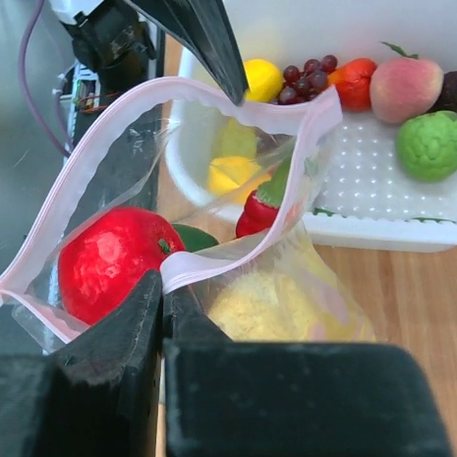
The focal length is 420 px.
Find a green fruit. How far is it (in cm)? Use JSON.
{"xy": [435, 137], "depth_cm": 42.6}
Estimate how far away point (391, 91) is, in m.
0.454
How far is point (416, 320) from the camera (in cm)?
44.2
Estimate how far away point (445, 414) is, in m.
0.411
